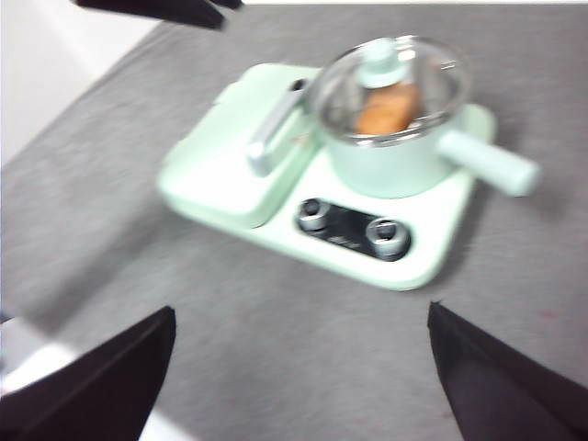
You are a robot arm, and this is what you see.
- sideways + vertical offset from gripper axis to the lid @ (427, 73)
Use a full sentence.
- For a straight-on approach to the lid @ (427, 73), shift the end effector 5in right and 2in up.
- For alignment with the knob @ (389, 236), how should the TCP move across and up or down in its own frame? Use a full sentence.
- In the gripper's frame, pointing the fingers straight at the knob @ (389, 236) calls for a shift of 3in right and 3in down.
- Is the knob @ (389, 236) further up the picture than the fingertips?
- Yes.
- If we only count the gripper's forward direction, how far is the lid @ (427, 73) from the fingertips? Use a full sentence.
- To be level with the lid @ (427, 73), the gripper must still advance 13in.
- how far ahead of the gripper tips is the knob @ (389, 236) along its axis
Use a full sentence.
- The approach depth from the fingertips to the knob @ (389, 236) is about 10in.
